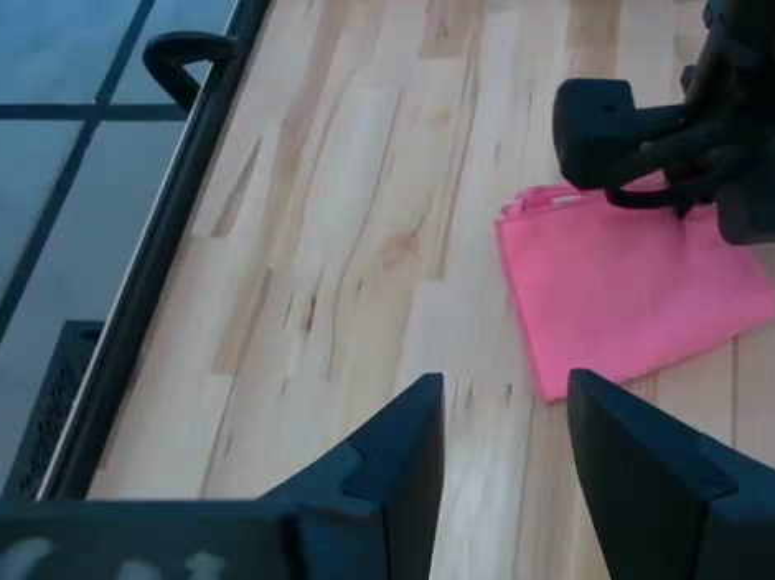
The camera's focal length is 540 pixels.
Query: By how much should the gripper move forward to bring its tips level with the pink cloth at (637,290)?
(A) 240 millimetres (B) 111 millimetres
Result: A
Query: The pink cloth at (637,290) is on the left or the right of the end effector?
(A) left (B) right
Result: B
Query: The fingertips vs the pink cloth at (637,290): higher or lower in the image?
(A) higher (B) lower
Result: B
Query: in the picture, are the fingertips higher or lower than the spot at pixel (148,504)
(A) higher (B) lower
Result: A
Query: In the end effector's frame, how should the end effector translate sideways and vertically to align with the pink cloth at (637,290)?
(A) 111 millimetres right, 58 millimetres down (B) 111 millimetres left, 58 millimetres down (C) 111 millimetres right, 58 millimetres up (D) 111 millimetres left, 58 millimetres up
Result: A
